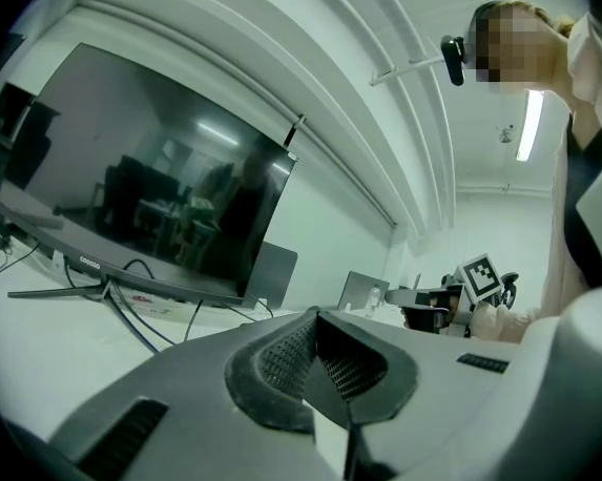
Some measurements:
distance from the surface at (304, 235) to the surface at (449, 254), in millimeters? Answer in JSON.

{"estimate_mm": 2570}

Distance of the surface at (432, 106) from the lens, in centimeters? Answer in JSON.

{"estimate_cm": 57.0}

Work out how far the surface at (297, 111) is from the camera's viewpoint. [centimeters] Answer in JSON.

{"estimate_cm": 81.0}

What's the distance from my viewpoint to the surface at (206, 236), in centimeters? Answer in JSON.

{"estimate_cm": 28.0}

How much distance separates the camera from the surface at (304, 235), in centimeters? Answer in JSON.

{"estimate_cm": 101.1}

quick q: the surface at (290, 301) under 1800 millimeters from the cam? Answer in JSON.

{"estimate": true}

